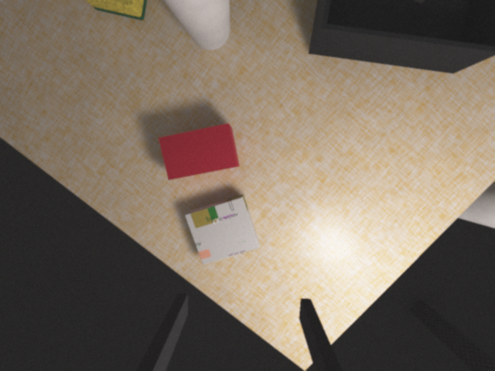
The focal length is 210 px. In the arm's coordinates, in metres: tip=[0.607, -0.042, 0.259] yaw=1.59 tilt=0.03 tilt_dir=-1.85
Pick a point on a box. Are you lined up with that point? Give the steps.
Box: at (223, 229)
Where the gripper would land: (251, 205)
Offset right in the picture ≈ -0.038 m
Offset up in the picture ≈ -0.031 m
Picture right, in the arm's axes = (cos(yaw), sin(yaw)) = (cos(1.59), sin(1.59)) = (-0.019, 1.000)
Picture up, in the arm's axes = (-sin(yaw), cos(yaw)) = (-1.000, -0.019)
Move = offset right × picture right + offset up × picture up = -0.038 × (-0.019, 1.000) + (-0.031) × (-1.000, -0.019) = (0.032, -0.037) m
New position = tip + move = (0.607, -0.042) + (0.032, -0.037) = (0.639, -0.079) m
Distance to move = √(0.032² + (-0.037)²) = 0.049 m
Lined up (within 0.02 m)? 0.049 ≥ 0.02, so no
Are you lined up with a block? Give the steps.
Block: at (199, 151)
Where the gripper would land: (251, 205)
Offset right in the picture ≈ -0.070 m
Offset up in the picture ≈ 0.076 m
Picture right, in the arm's axes = (cos(yaw), sin(yaw)) = (cos(1.59), sin(1.59)) = (-0.019, 1.000)
Picture up, in the arm's axes = (-sin(yaw), cos(yaw)) = (-1.000, -0.019)
Move = offset right × picture right + offset up × picture up = -0.070 × (-0.019, 1.000) + 0.076 × (-1.000, -0.019) = (-0.075, -0.071) m
New position = tip + move = (0.607, -0.042) + (-0.075, -0.071) = (0.532, -0.113) m
Distance to move = √((-0.075)² + (-0.071)²) = 0.103 m
Lined up (within 0.02 m)? 0.103 ≥ 0.02, so no
